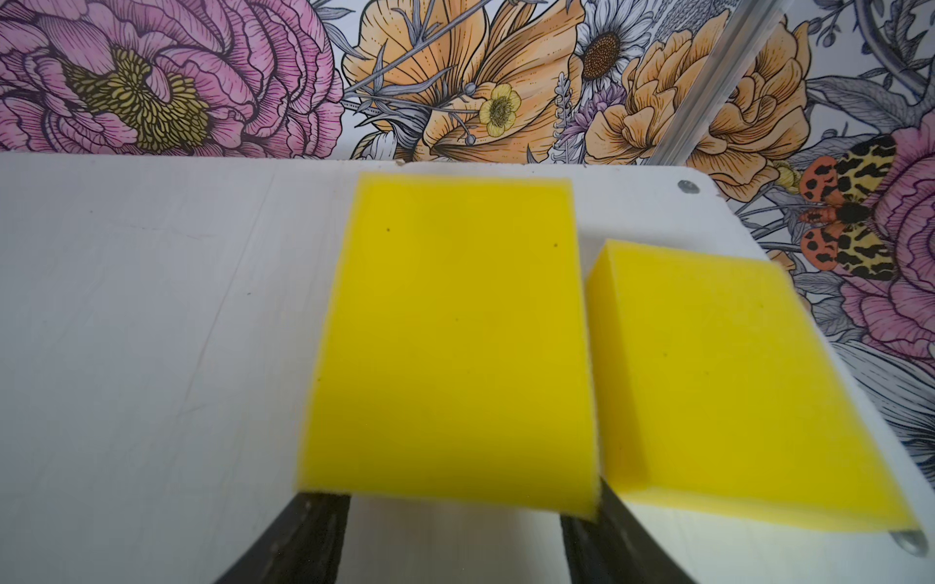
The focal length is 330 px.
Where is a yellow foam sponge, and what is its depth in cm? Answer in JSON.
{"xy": [735, 432], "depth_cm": 9.5}
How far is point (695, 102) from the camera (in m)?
0.523
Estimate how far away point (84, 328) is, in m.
0.130
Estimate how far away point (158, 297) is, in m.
0.139
